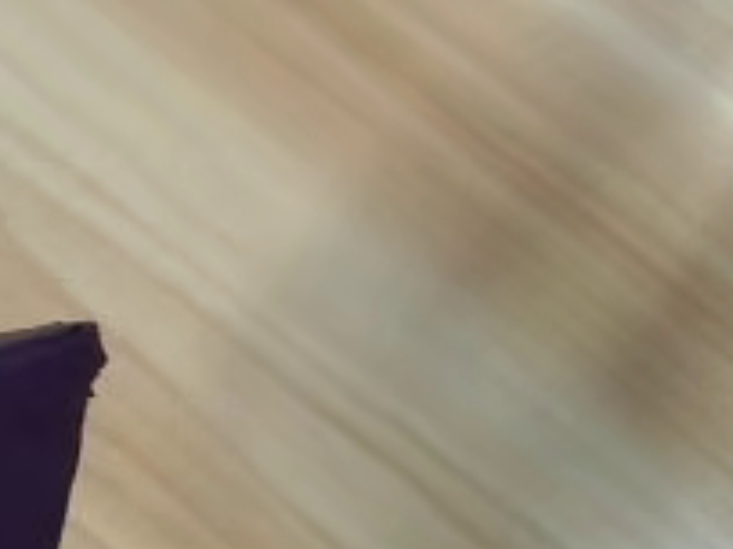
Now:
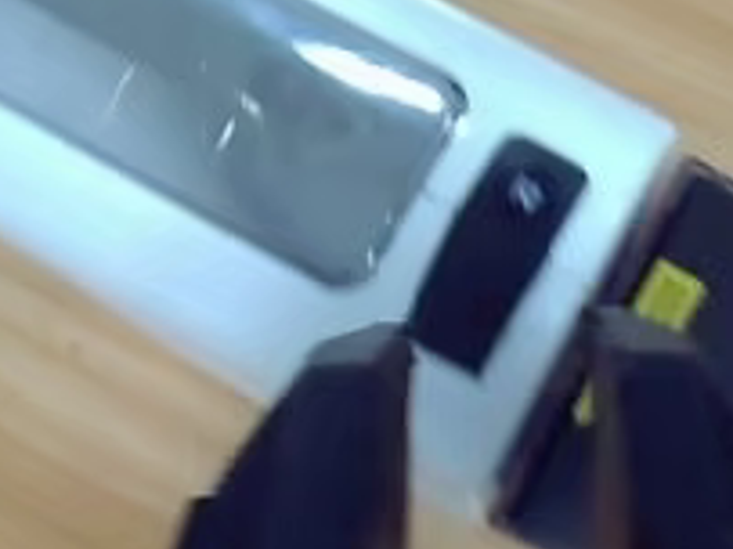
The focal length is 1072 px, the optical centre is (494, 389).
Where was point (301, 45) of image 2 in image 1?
out of view
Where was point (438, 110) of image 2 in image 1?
out of view
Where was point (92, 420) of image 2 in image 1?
out of view
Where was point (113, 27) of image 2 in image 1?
out of view
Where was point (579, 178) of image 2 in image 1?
out of view
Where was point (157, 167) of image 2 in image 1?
out of view
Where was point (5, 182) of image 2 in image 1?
out of view
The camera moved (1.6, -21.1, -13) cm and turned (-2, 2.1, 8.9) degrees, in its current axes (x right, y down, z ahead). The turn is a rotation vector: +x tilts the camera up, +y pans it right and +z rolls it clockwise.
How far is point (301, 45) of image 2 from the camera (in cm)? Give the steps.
Same point in image 1: out of view, so can't triangulate
Estimated depth ~ 22.3 cm
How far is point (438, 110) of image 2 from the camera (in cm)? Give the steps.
Same point in image 1: out of view, so can't triangulate
Estimated depth ~ 21.9 cm
